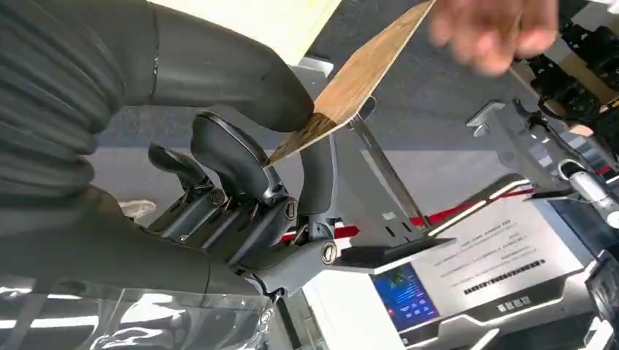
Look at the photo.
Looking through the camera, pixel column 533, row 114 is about 5.8 feet away.
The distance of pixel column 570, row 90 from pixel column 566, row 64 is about 0.6 feet.
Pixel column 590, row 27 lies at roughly 5.2 feet from the camera.
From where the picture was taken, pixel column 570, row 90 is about 5.1 feet away.
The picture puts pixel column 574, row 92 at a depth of 5.1 feet.
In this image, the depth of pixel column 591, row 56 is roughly 5.1 feet.
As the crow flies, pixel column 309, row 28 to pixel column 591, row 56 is 5.9 feet.
